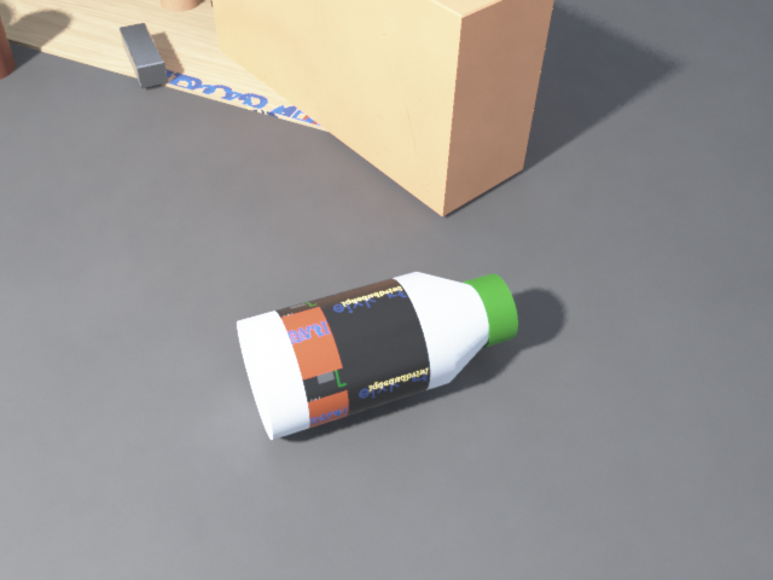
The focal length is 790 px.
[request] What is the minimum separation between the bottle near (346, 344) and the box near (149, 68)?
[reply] approx. 9.2 inches
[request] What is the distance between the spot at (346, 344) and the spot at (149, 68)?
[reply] approx. 10.8 inches
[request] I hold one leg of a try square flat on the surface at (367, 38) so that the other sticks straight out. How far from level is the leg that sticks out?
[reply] approx. 0°
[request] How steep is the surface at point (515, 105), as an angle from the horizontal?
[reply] approx. 90°
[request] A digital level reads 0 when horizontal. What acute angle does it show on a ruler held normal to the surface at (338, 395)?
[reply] approx. 15°
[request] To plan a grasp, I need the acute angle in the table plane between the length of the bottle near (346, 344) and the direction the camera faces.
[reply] approx. 67°
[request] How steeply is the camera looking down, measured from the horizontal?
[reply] approx. 47°
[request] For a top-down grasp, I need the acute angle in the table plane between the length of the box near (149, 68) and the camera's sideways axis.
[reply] approx. 65°
